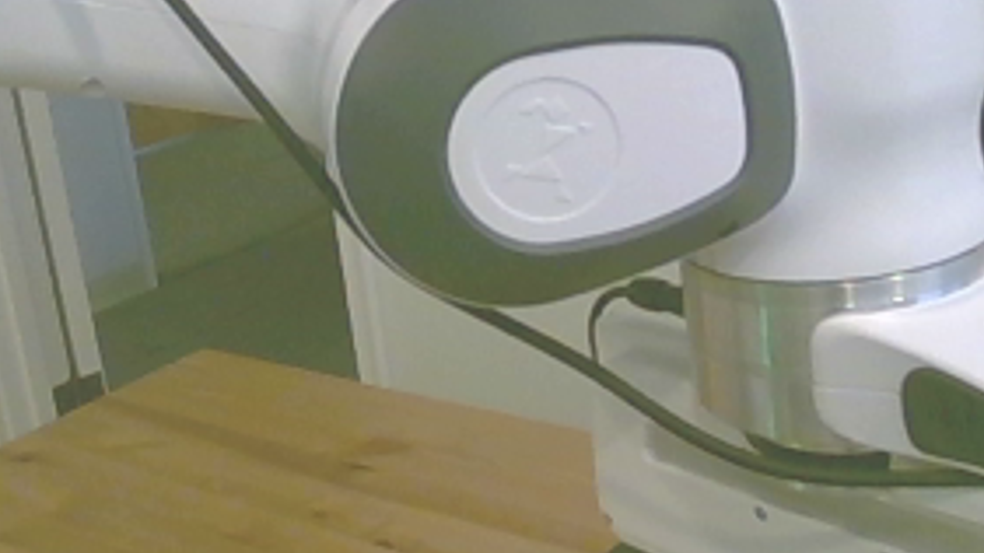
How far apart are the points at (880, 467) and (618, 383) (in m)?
0.102
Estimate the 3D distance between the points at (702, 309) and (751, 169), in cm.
6.6
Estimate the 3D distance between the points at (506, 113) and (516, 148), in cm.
0.8
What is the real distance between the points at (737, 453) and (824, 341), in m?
0.084
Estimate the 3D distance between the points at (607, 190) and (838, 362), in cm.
8.1
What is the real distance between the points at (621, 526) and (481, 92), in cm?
22.1
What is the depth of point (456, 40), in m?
0.306
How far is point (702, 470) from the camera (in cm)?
43.0
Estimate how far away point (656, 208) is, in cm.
31.5
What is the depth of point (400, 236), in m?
0.324
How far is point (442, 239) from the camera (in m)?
0.319
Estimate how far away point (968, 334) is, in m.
0.337
